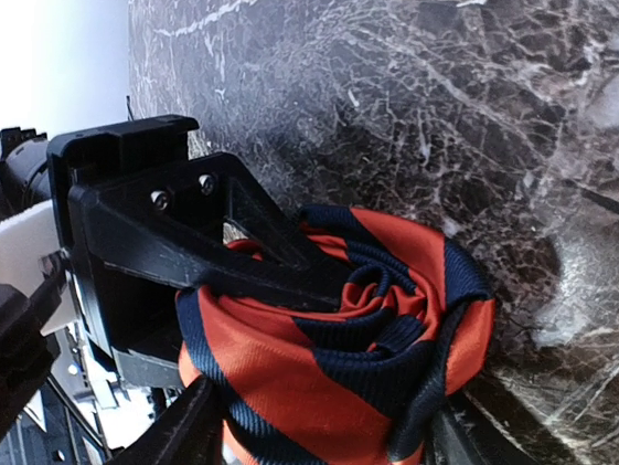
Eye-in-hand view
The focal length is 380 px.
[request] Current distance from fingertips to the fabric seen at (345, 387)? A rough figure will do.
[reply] 0.03 metres.
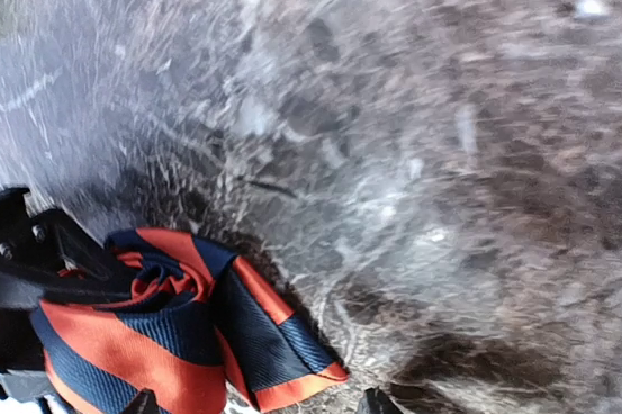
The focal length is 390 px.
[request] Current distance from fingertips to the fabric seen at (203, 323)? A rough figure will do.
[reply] 0.03 metres.
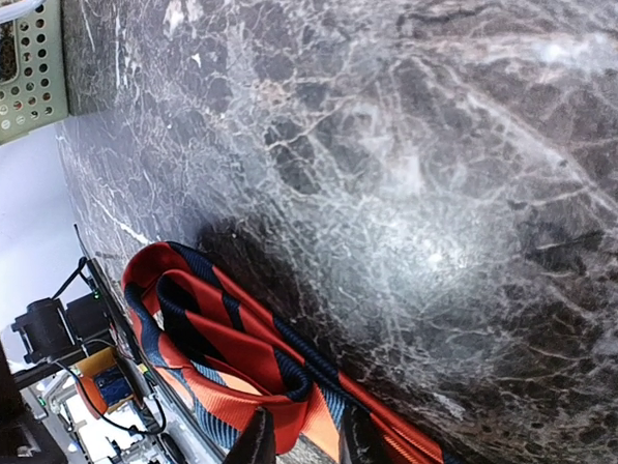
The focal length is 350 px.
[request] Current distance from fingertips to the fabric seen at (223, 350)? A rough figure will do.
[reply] 0.04 metres.
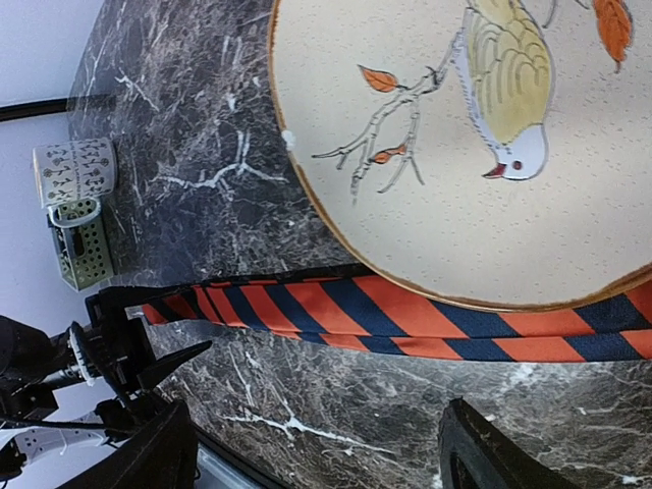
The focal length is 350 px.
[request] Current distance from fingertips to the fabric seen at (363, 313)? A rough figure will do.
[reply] 0.09 metres.
